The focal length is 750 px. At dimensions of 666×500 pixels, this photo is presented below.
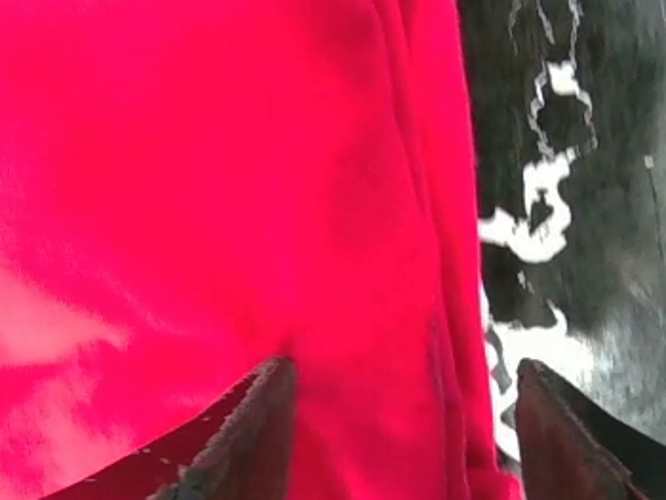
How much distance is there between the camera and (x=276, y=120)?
138 mm

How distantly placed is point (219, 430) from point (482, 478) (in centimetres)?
7.2

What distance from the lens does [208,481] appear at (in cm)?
9.0

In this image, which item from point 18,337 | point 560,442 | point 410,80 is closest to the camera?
point 560,442

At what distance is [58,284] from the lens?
0.15 metres

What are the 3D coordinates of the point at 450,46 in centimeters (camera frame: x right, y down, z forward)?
(2.2, -3.7, 13.7)

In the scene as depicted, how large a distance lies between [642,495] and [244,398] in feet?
0.21

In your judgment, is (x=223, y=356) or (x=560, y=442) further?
(x=223, y=356)

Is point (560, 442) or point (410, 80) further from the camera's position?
point (410, 80)

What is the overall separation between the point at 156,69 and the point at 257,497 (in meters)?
0.08

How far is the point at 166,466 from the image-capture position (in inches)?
3.66

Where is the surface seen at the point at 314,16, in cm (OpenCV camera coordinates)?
(-0.3, -4.0, 13.0)

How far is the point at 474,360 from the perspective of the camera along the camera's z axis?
0.15 metres

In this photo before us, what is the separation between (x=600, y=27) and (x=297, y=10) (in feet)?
0.19

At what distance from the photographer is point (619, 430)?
3.94 inches

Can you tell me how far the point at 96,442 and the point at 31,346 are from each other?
0.078 feet

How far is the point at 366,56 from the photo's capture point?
132mm

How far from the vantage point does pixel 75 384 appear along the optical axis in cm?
15.9

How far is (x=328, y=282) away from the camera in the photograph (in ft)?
0.47

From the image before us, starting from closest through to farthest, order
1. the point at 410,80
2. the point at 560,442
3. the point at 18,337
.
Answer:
the point at 560,442
the point at 410,80
the point at 18,337

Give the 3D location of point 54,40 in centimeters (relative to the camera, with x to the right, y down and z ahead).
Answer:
(-4.8, -3.6, 13.6)

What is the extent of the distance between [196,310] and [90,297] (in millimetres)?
21

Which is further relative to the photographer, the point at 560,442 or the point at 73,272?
the point at 73,272
